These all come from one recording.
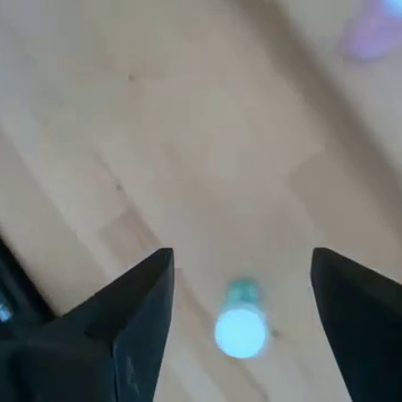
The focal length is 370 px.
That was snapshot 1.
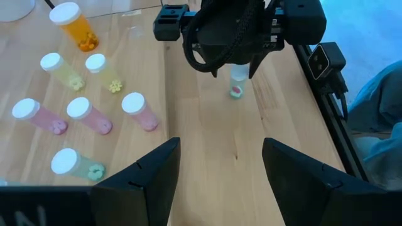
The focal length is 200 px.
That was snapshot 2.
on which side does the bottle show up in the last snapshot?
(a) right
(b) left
(b)
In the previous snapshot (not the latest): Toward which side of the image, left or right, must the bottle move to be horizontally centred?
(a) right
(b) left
(b)
